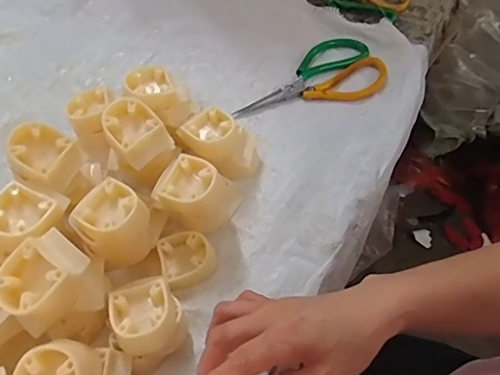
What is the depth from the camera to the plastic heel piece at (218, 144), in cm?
48.0
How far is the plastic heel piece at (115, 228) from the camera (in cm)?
38.4
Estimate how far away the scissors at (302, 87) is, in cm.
56.4
